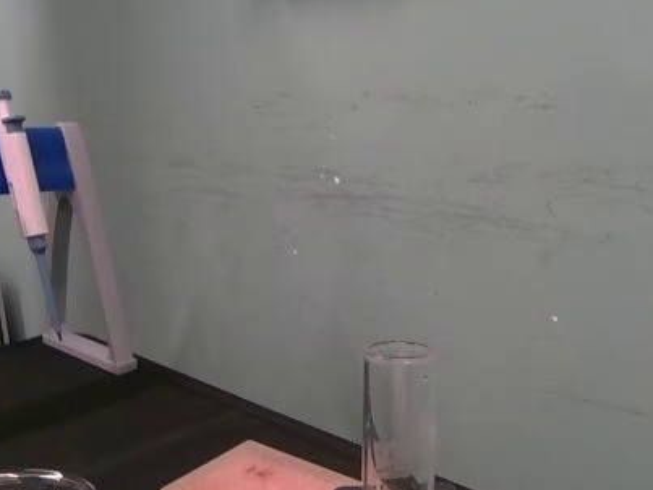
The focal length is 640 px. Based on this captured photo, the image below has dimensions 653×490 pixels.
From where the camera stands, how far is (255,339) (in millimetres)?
1067

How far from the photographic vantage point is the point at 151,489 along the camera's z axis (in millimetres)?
492

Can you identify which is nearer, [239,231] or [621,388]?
[621,388]

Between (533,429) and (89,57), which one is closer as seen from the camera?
(533,429)

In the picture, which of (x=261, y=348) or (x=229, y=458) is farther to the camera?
(x=261, y=348)

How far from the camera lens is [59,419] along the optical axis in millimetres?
613

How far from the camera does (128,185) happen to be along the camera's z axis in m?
1.231

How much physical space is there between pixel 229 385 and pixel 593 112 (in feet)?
2.510

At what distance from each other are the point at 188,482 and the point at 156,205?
844 millimetres

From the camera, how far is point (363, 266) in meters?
0.886

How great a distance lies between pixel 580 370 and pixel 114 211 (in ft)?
3.069

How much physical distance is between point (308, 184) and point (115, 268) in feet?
1.884

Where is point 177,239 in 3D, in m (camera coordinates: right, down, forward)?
(-0.266, -0.009, 1.159)

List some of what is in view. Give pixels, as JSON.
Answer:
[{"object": "tube", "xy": [399, 434]}]

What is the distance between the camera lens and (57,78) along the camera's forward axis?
1.335 metres

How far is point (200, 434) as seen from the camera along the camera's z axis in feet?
1.896

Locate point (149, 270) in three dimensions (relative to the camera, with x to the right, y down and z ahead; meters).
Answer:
(-0.337, 0.049, 1.235)

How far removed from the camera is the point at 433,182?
0.790 m
